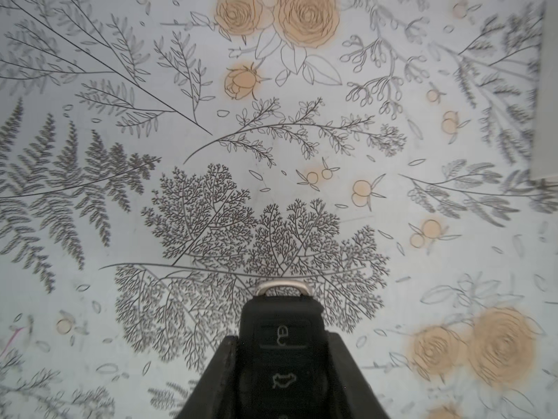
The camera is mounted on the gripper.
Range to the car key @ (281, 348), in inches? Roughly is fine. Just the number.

3

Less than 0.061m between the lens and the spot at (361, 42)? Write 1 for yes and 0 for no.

0

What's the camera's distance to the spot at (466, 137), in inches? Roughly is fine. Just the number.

6

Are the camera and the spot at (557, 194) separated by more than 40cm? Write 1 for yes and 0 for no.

0

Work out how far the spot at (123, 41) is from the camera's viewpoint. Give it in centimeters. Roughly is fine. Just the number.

14

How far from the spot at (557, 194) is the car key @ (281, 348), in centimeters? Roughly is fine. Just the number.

20

